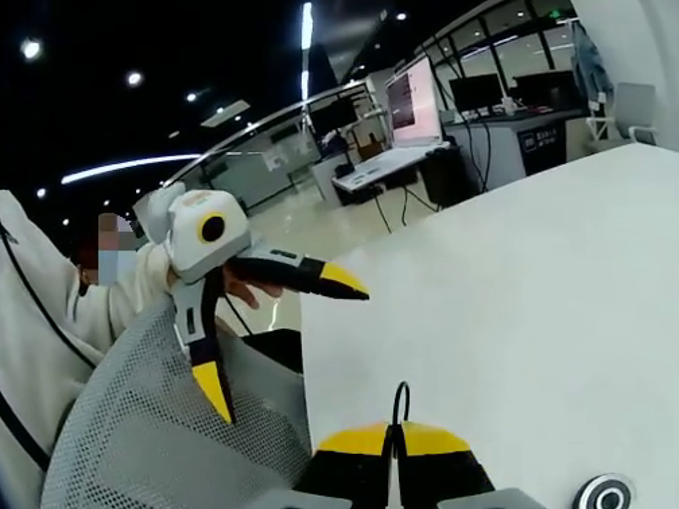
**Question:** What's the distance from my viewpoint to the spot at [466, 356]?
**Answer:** Close to 23.3 centimeters.

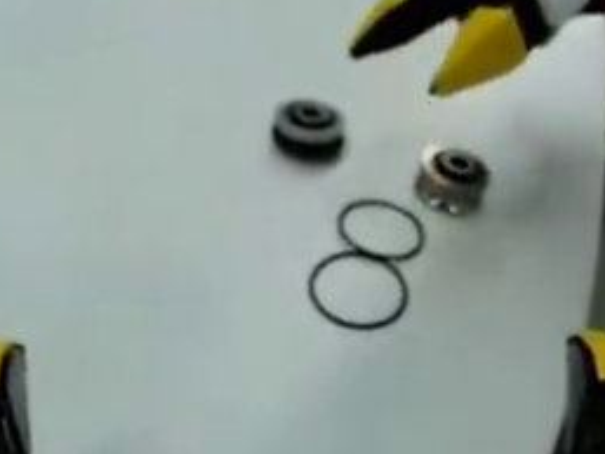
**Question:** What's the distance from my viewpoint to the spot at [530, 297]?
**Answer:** Close to 22.6 centimeters.

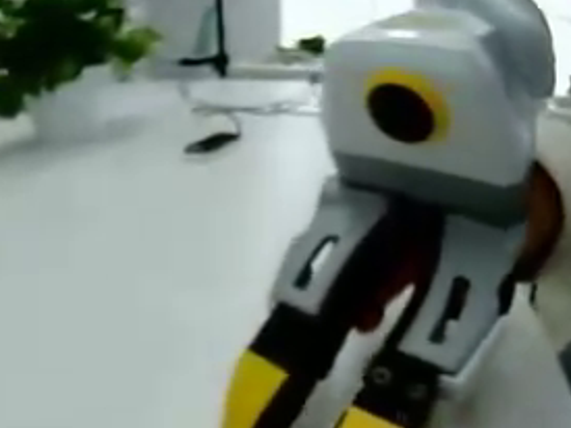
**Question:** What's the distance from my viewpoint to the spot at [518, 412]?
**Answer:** Close to 17.9 centimeters.

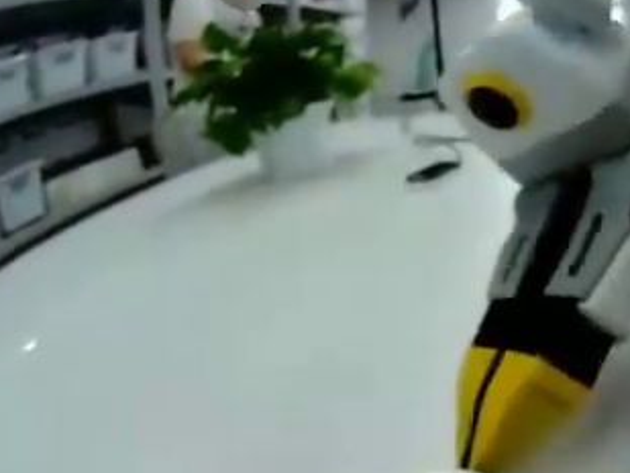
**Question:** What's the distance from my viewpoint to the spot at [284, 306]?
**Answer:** Close to 30.6 centimeters.

